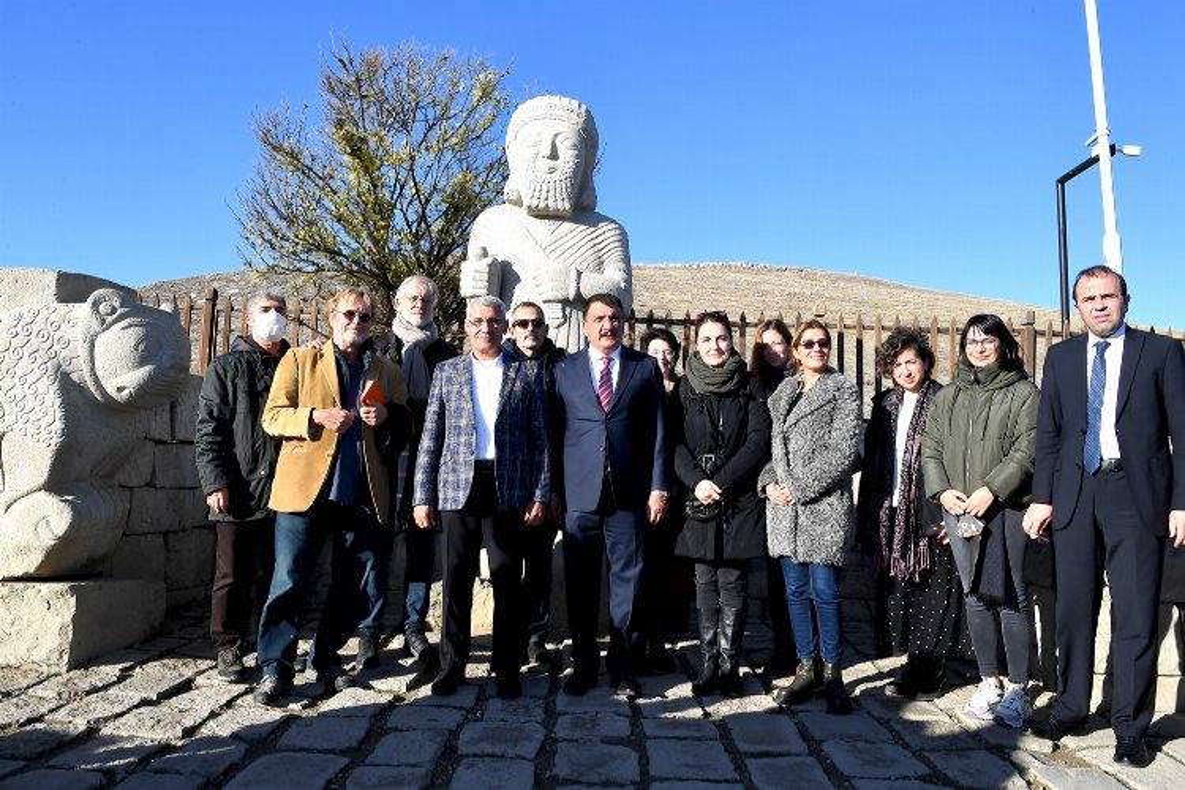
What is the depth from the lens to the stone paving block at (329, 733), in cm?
351.4
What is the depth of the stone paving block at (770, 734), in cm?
363.7
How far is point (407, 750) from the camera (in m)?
3.395
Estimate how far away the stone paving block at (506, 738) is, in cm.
350.2
